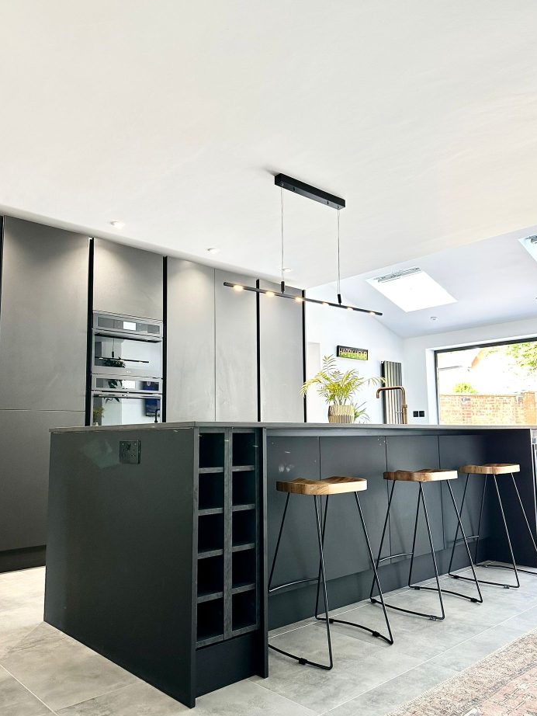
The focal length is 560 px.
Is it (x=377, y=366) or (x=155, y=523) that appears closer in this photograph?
(x=155, y=523)

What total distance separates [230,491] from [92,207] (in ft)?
9.50

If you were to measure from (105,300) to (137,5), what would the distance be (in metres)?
2.89

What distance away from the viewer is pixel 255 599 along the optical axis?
2.22m

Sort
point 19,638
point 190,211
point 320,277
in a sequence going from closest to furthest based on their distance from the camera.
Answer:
1. point 19,638
2. point 190,211
3. point 320,277

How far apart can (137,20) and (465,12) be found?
1.36 metres

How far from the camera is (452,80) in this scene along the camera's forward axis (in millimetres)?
2771

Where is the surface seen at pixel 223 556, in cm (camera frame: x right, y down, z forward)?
(-17, 76, 214)

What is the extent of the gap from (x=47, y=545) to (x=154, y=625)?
114 centimetres

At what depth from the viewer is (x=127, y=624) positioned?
7.57 ft

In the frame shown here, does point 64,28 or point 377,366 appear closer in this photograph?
point 64,28

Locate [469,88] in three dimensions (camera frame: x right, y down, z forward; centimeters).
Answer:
(101, -135, 284)

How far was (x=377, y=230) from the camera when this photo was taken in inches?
187

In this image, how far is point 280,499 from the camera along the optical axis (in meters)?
2.75

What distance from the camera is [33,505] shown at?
4.29 meters

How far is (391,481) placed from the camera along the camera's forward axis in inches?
133

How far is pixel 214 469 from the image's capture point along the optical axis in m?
2.15

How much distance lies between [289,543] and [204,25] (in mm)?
2378

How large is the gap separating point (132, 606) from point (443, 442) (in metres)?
2.41

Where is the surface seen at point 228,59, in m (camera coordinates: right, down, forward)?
(-0.18, -1.37, 2.62)

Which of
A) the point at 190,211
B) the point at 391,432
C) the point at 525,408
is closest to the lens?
the point at 391,432

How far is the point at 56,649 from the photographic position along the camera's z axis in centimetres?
253
